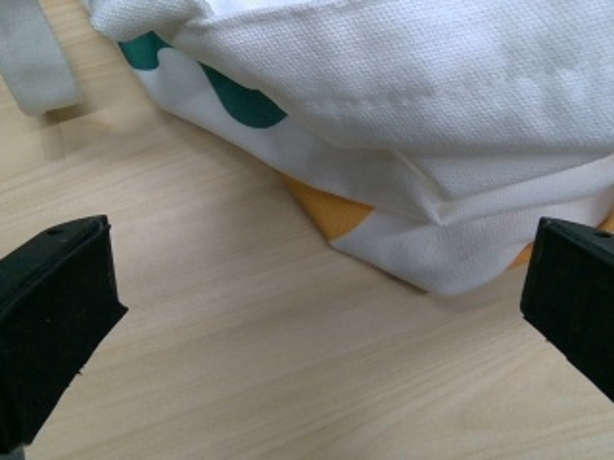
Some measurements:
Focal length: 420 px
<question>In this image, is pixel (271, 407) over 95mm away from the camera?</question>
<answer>Yes.</answer>
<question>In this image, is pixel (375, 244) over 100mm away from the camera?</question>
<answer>Yes.</answer>
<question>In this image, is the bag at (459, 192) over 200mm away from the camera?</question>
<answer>No.</answer>
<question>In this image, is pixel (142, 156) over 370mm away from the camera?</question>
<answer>No.</answer>
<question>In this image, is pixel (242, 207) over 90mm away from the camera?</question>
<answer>Yes.</answer>
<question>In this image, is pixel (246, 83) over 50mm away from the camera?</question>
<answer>Yes.</answer>
